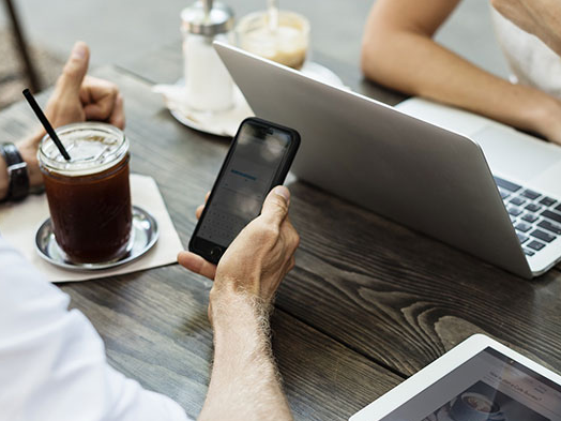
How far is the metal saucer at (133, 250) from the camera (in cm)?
110.1
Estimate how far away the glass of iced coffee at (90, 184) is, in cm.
102.7
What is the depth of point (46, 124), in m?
0.996
